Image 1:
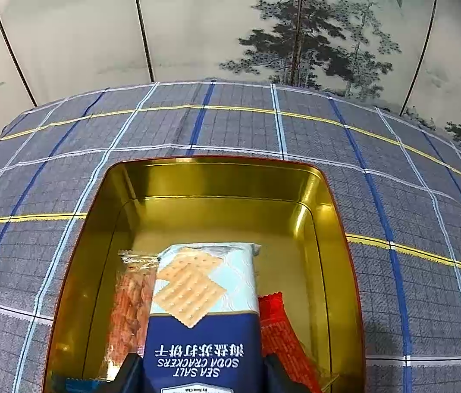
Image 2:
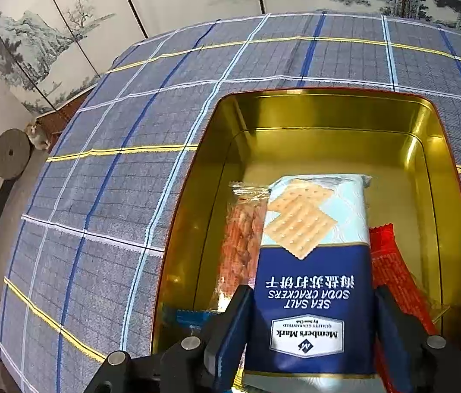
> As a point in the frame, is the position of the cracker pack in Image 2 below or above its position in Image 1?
above
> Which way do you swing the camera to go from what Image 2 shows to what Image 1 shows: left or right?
right
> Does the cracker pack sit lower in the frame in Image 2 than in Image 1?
no
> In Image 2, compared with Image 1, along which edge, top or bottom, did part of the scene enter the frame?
bottom
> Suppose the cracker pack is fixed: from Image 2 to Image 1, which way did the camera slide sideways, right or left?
right
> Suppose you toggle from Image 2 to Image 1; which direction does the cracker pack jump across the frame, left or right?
left
